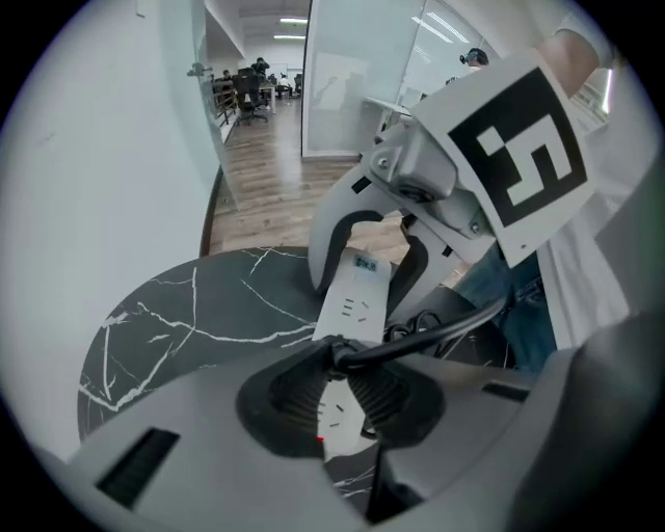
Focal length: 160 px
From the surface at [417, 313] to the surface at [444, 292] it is 2.4 inches.
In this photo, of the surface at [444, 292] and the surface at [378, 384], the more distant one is the surface at [444, 292].
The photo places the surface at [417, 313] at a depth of 6.4 inches.
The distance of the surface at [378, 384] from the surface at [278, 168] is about 74.0 inches.
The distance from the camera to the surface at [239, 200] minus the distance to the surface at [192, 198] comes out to 15.7 inches.
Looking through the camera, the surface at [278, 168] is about 57.6 inches away.
